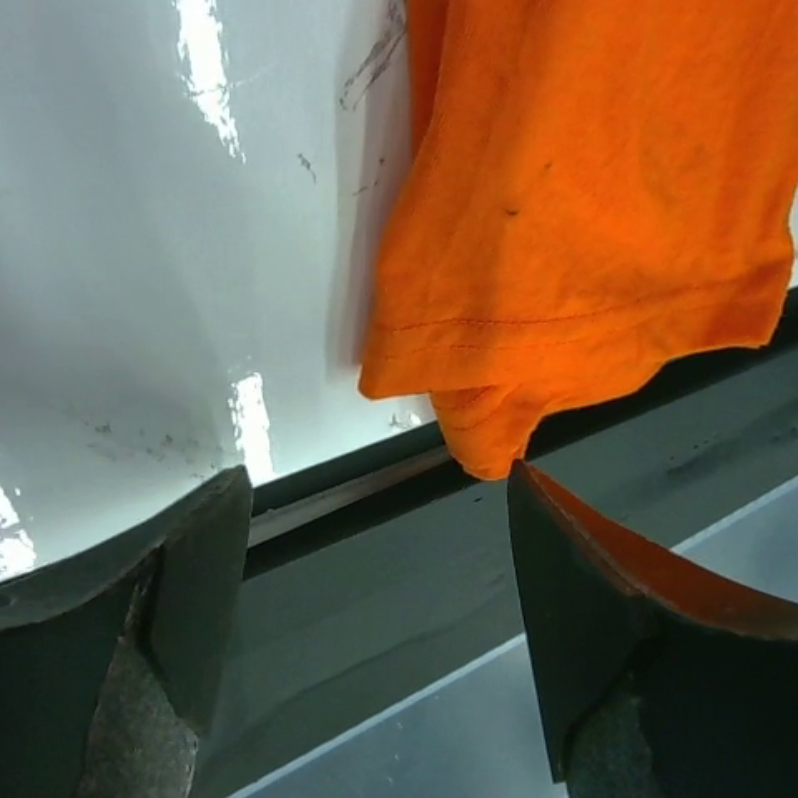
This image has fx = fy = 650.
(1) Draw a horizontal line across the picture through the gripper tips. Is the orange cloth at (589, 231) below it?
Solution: no
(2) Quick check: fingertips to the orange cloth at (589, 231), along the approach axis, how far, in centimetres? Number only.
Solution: 5.3
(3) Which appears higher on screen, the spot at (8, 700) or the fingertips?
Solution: the fingertips
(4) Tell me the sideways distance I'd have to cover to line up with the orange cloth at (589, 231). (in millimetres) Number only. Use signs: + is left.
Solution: -53
